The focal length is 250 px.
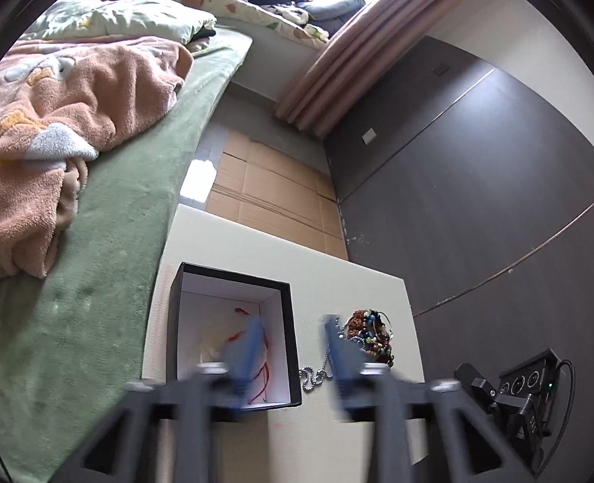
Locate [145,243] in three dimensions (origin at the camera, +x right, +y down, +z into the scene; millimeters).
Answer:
(-161, -1, 226)

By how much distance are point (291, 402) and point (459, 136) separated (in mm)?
1074

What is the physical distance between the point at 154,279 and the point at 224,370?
18.4 centimetres

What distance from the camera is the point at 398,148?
3.542 feet

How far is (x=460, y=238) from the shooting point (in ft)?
2.317

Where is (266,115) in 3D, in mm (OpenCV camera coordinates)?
(-203, -866, 1515)

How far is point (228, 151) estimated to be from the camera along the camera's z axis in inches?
43.32

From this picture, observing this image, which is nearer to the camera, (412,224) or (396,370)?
(396,370)

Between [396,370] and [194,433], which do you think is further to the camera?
[396,370]

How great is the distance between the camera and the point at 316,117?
5.005ft

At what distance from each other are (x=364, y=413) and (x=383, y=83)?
175.6 centimetres

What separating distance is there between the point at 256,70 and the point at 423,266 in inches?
58.60

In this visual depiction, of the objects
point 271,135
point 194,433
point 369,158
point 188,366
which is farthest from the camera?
point 271,135

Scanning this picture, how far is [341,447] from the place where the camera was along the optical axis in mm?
214

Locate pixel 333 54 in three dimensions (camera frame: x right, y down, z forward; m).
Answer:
(0.217, -1.095, 1.119)

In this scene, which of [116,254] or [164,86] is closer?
[116,254]

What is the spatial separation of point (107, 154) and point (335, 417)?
0.443m

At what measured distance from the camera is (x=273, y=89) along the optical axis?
1.437m

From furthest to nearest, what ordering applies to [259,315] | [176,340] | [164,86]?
[164,86] → [259,315] → [176,340]

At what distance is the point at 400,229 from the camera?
94.9 cm

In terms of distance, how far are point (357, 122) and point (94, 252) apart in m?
1.613

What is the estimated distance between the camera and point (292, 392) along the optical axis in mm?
180

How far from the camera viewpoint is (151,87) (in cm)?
27.4
